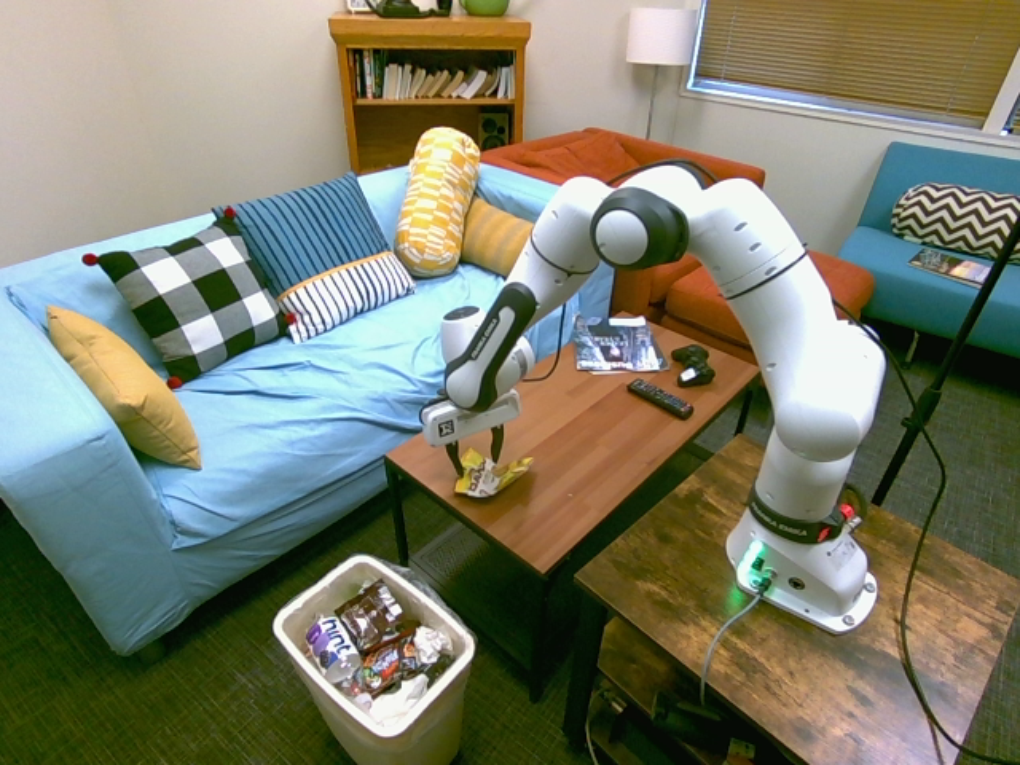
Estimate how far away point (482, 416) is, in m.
1.226
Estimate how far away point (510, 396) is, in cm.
123.3
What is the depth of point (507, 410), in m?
1.251
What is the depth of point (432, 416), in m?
1.171
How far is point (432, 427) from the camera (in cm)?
117.9
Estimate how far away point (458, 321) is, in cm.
110.0
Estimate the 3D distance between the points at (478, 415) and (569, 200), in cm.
49.6
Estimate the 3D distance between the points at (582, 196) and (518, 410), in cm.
51.6
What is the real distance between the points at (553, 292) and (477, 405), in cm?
23.0
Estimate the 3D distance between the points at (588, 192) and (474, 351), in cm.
30.0
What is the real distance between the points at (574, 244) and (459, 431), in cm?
47.6
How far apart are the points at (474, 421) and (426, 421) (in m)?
0.096
